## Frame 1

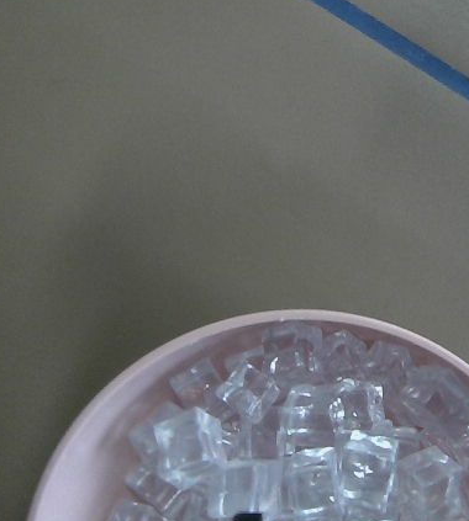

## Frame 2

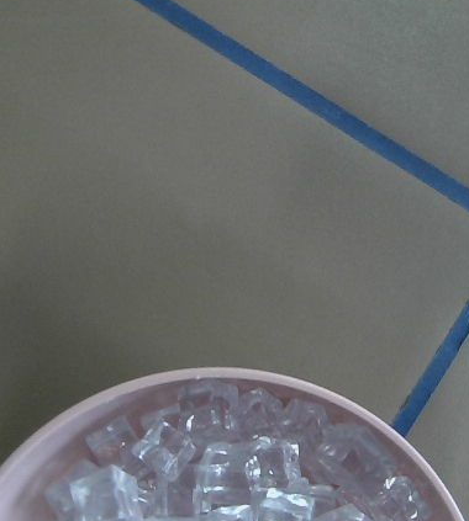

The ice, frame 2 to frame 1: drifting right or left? right
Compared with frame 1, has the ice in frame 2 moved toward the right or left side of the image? left
